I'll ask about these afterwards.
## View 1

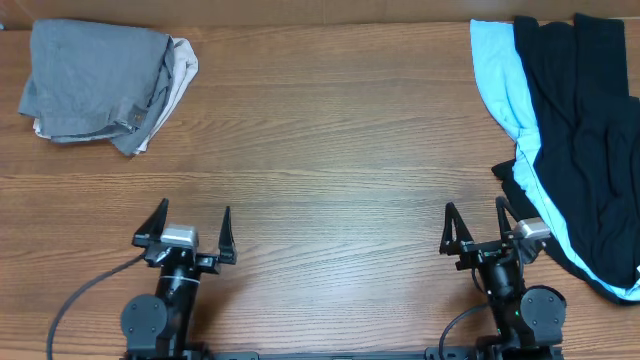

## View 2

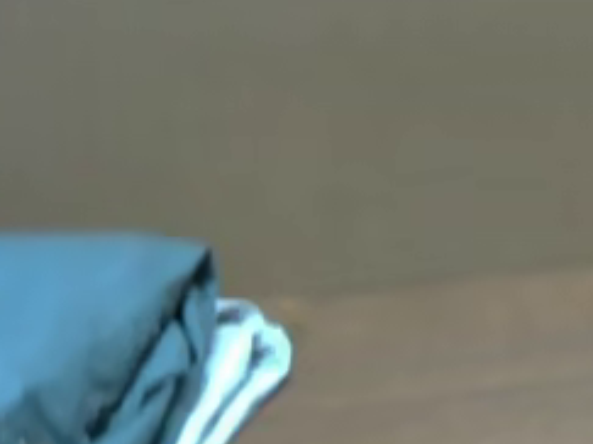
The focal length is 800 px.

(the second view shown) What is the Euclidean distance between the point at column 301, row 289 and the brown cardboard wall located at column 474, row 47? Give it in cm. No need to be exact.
23 cm or so.

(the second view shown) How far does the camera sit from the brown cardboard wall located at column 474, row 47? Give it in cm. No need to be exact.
Looks like 56 cm.

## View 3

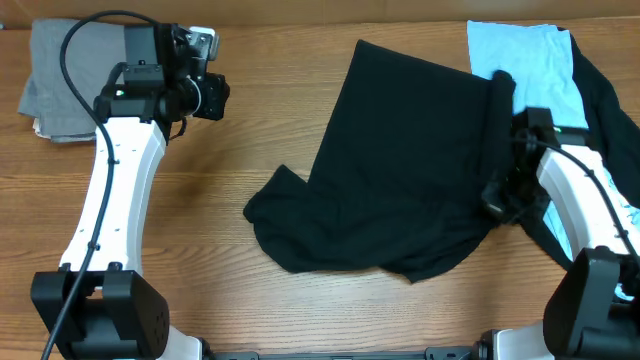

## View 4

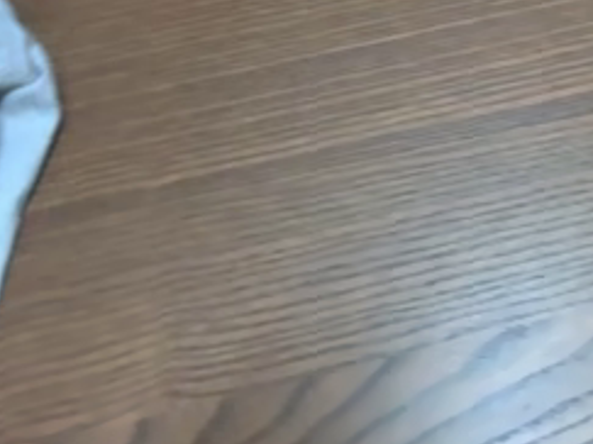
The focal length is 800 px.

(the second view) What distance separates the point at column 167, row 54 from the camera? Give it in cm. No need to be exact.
Somewhere near 58 cm.

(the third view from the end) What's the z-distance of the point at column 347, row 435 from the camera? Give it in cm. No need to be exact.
Close to 47 cm.

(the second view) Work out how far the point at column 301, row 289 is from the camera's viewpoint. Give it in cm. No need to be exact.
65 cm or so.

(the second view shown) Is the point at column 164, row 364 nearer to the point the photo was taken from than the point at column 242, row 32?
Yes.

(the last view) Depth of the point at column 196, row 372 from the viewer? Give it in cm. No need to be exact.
31 cm or so.

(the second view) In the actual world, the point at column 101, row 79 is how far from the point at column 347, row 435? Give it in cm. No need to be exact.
~30 cm

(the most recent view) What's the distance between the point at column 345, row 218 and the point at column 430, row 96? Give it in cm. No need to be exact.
7 cm or so.

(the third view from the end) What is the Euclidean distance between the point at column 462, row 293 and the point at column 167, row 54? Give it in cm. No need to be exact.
approx 27 cm

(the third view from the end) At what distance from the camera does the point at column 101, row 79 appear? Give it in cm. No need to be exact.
The depth is 59 cm.

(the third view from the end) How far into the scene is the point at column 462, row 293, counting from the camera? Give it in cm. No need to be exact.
Roughly 61 cm from the viewpoint.

